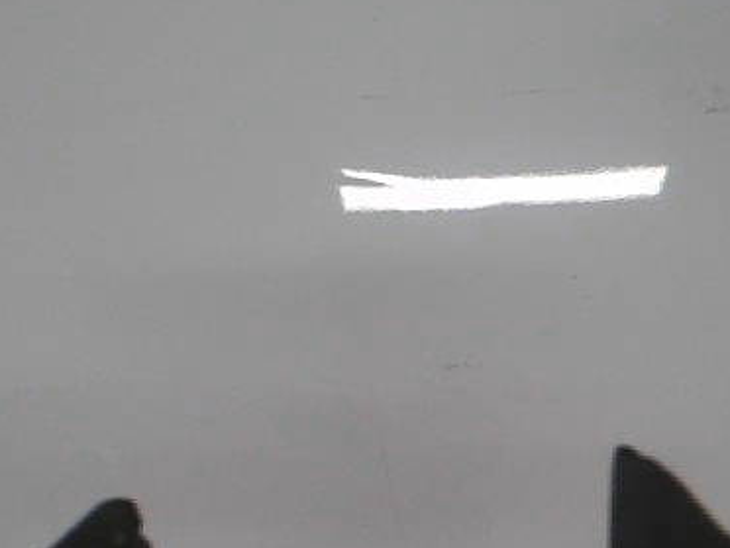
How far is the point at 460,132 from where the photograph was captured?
1.159 ft

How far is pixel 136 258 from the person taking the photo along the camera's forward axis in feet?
1.187

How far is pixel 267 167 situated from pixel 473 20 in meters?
0.092

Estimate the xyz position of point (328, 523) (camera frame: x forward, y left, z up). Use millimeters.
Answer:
(360, 14, -93)

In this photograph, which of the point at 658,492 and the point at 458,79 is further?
the point at 458,79

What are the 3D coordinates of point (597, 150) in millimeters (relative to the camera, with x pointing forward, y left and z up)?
(351, -84, 45)

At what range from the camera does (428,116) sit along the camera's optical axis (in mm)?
354

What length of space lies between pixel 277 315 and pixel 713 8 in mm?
191

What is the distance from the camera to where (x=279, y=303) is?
35.9 centimetres

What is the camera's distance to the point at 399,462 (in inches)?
14.08

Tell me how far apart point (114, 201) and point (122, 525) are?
0.273 meters

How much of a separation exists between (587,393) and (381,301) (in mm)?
83

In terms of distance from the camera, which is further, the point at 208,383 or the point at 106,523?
the point at 208,383

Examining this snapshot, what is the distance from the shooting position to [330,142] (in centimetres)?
35.6

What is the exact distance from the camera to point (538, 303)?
0.353 m

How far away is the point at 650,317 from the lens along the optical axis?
0.351 metres

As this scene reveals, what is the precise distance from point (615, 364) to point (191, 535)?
0.170 m

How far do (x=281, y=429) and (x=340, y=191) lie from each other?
91 mm

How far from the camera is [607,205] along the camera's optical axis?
1.151ft

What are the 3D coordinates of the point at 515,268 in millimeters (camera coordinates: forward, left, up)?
(353, -55, 2)
